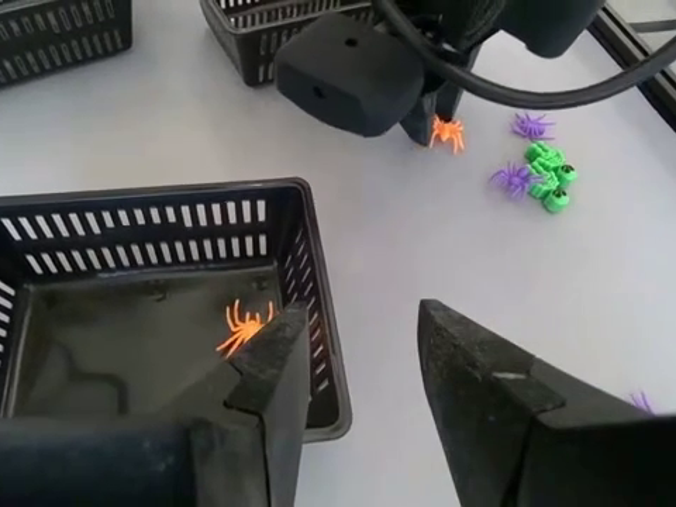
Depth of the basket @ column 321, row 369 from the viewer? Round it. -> Approx. 18 cm
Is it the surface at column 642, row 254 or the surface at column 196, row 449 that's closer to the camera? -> The surface at column 196, row 449
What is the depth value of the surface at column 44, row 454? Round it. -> Approx. 3 cm
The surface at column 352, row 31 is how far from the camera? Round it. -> Approx. 19 cm
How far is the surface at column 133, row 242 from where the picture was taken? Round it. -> Approx. 21 cm
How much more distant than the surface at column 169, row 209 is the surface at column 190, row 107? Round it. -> Approx. 9 cm
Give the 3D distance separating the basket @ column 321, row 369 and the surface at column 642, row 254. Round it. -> Approx. 21 cm
